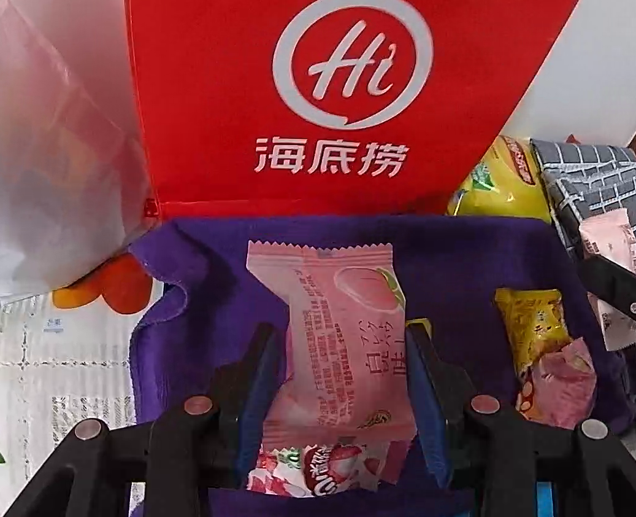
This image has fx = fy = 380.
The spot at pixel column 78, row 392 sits 196 millimeters from the camera.
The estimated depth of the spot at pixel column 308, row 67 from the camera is 170 millimeters.
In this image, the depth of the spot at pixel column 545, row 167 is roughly 316 millimeters.
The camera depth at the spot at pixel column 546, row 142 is 344 millimeters.
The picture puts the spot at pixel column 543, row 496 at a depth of 131 millimeters.
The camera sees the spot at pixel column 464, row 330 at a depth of 268 millimeters.
